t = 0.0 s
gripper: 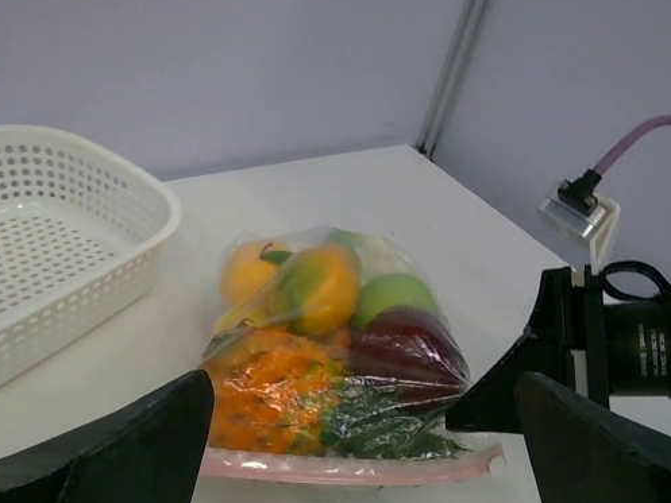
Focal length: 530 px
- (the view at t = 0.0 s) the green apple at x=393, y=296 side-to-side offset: 0.015 meters to the right
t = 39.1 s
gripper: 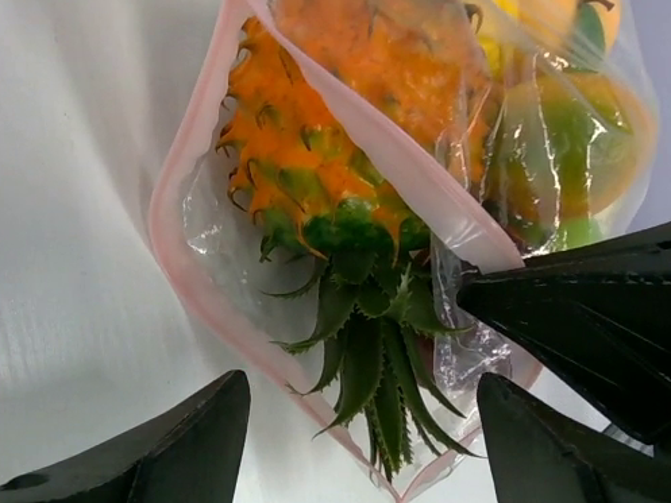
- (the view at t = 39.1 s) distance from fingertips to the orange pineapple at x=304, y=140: 0.084 meters
